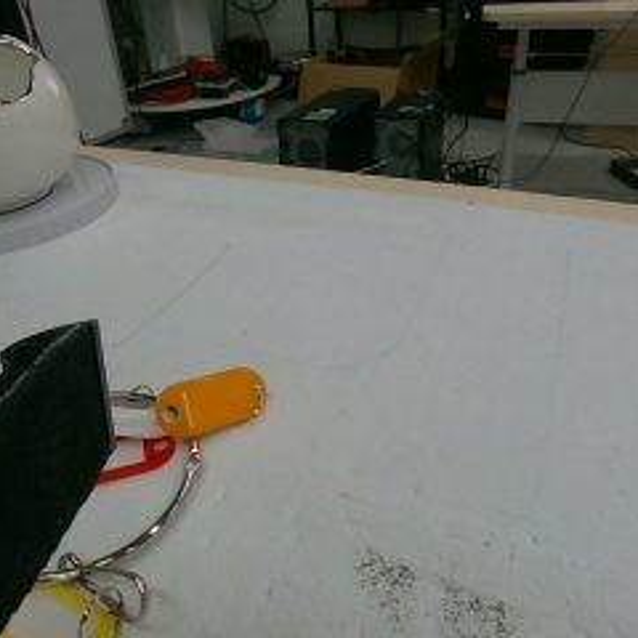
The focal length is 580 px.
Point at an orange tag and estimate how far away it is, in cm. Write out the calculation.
Location: (206, 405)
Edges: (157, 419), (264, 386)
Span in pixels = √((264 - 157)² + (419 - 386)²) = 112 px
True span ≈ 4.4 cm
Depth = focal length · true span / span in pixels = 580 · 4.4 / 112 = 22.8 cm
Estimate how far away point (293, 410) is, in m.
0.246
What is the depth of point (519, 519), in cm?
19.6
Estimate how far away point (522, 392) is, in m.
0.247
